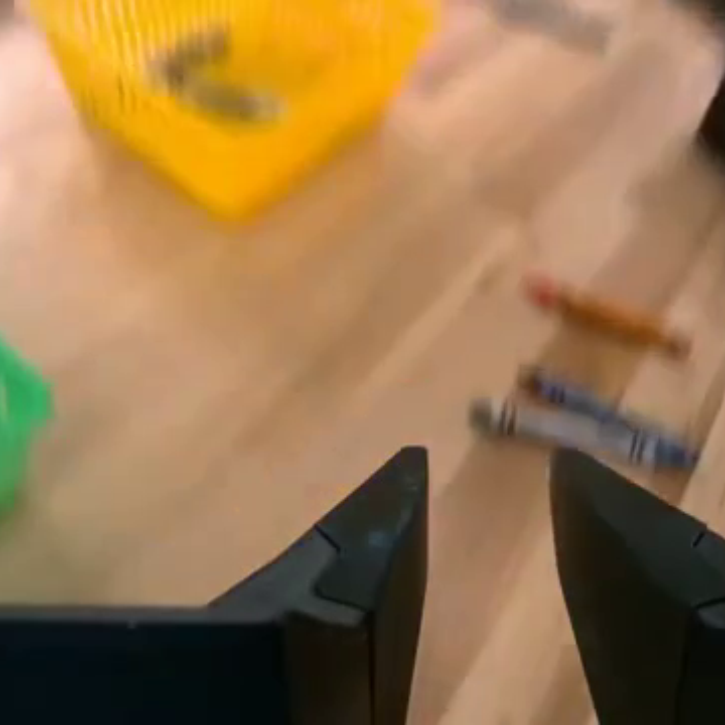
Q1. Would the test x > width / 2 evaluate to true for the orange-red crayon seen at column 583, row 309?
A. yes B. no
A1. A. yes

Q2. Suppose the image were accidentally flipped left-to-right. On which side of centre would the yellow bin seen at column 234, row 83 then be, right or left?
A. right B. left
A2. A. right

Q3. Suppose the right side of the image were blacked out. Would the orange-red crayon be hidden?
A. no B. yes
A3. B. yes

